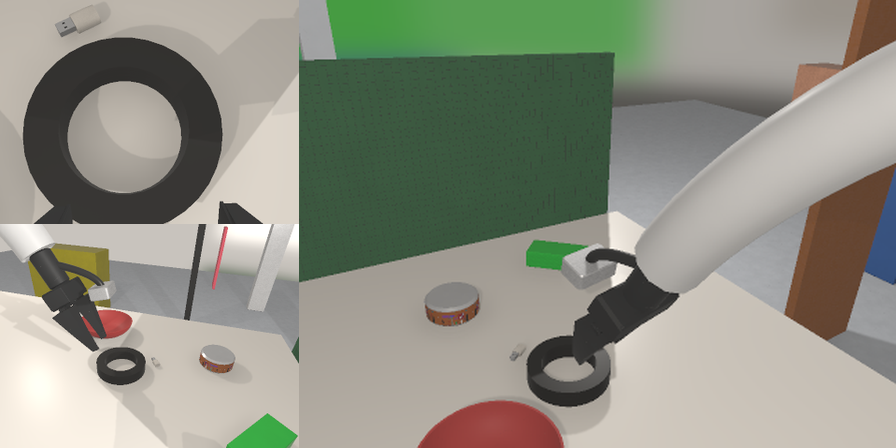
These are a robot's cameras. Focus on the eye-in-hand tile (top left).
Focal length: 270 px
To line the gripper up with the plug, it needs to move 4 cm left.
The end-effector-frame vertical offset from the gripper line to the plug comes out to 7 cm up.
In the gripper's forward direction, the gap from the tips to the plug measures 11 cm.
